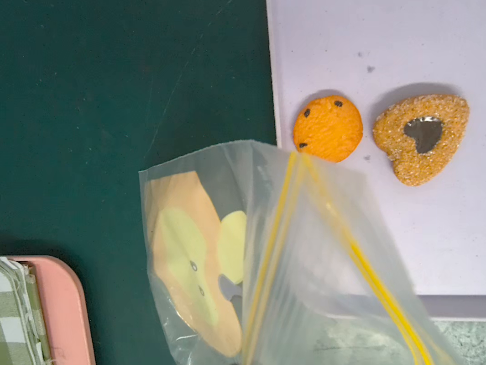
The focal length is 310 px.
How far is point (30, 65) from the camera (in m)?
0.239
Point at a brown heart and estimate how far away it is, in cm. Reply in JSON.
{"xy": [420, 138], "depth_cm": 18.2}
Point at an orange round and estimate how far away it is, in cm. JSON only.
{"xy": [328, 129], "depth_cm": 19.2}
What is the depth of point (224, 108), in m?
0.213
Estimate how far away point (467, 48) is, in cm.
17.5
